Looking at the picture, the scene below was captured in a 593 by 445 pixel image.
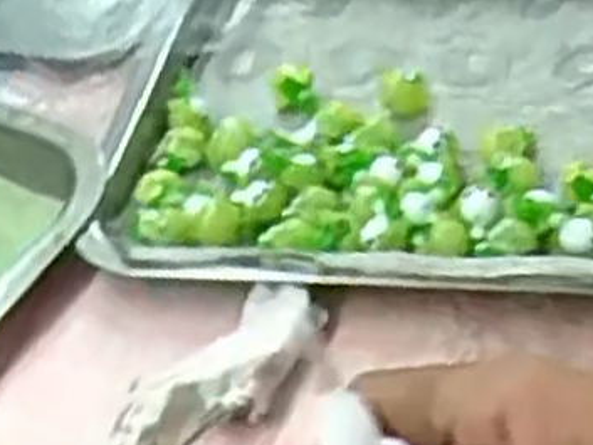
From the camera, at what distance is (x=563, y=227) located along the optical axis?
0.438 metres

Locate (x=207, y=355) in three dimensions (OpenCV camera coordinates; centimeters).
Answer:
(-3.3, 5.0, 46.5)

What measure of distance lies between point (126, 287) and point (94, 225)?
0.101 feet

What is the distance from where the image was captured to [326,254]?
445mm

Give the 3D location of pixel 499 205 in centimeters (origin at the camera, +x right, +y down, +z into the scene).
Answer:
(7.7, -0.7, 45.4)

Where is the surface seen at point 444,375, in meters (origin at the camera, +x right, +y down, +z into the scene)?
(0.042, 0.043, 0.339)

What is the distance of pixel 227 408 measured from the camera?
427 millimetres

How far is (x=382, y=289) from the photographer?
441 millimetres

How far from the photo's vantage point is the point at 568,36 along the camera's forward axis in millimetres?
519

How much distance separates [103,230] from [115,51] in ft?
0.339

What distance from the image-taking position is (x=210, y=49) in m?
0.555

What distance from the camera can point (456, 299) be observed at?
1.425ft

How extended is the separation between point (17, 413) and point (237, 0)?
22.7 centimetres

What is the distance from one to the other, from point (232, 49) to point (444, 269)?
0.565 feet

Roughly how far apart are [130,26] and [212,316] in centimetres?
16.2

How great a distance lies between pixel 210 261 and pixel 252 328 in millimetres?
30

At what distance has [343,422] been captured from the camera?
319 millimetres

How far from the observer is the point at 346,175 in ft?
1.592
